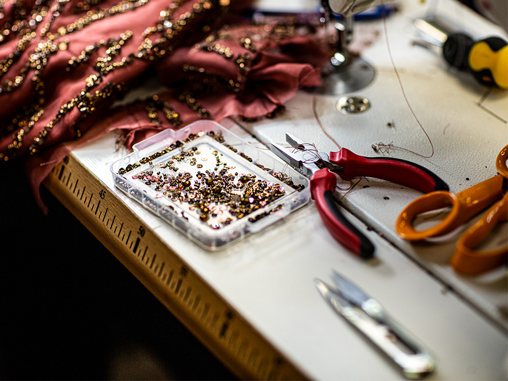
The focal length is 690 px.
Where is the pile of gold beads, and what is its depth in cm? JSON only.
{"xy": [211, 184], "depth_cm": 47.4}
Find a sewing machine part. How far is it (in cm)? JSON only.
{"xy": [353, 105], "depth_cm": 55.9}
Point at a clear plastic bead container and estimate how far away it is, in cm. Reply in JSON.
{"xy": [210, 183], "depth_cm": 47.4}
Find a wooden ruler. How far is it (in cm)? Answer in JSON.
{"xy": [168, 275], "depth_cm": 44.2}
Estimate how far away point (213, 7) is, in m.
0.616
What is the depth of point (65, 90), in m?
0.559
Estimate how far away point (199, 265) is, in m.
0.425
